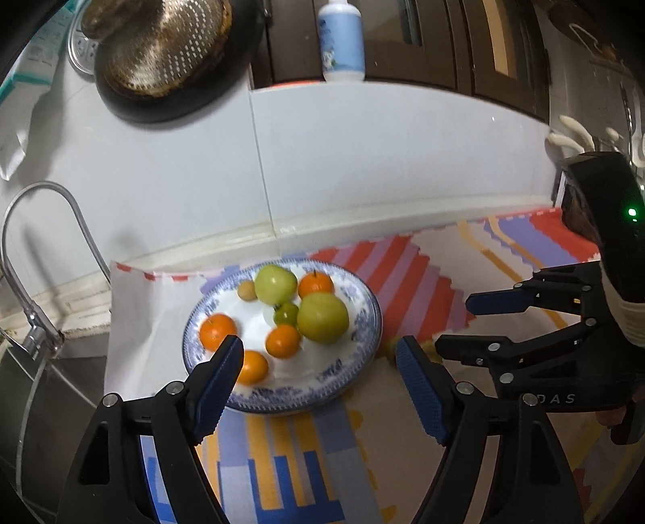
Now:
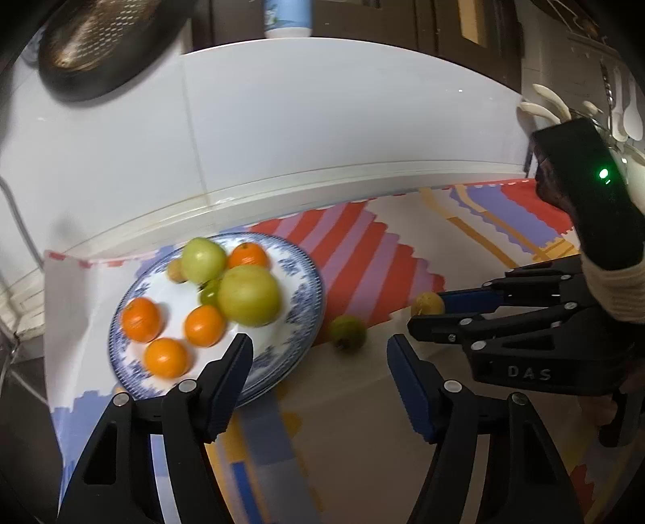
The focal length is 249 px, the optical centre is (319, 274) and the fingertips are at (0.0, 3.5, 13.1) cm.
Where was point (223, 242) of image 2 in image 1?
[288, 266]
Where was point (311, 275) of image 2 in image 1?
[369, 301]
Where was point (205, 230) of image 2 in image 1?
[270, 254]
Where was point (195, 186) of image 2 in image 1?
[261, 214]
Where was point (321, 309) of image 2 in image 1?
[378, 330]
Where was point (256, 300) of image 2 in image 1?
[331, 322]
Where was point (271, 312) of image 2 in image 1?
[341, 332]
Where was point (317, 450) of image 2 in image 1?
[374, 440]
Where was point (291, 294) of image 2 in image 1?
[354, 317]
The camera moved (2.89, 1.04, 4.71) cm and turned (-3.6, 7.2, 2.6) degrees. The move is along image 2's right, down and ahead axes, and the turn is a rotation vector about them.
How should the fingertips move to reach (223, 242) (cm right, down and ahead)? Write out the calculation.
In image 1: (288, 266)
Lens distortion: too large to triangulate
Depth ≈ 28.1 cm
Right of the camera ≈ -11.6 cm
Down from the camera ≈ -3.9 cm
From the fingertips = (right, down, depth) - fingertips = (-11.6, -3.9, 28.1) - (0.0, 3.5, 13.1) = (-11.6, -7.4, 15.0) cm
Between the fingers? no
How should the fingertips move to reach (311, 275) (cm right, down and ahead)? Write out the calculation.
In image 1: (369, 301)
Lens distortion: small
Corrected for the turn = (369, 301) rotated by (3.6, -7.2, -2.6) degrees = (338, 283)
Parallax in x = 338 - 311 = 27 px
Pixels from centre = 338 - 319 = 19 px
Depth = (focal length × move right - pixels from centre × move ahead) / parallax = (249 × 2.89 - 19 × 4.71) / 27 = (719.61 - 89.49) / 27 = 630.12 / 27 = 23.3 cm
Right of the camera = (x - centre x) × depth / focal length = (311 - 319) × 23.3 / 249 = -0.7 cm
Down from the camera = (y - centre y) × depth / focal length = (275 - 274) × 23.3 / 249 = 0.1 cm
From the fingertips = (right, down, depth) - fingertips = (-0.7, 0.1, 23.3) - (0.0, 3.5, 13.1) = (-0.7, -3.4, 10.2) cm
Between the fingers? no
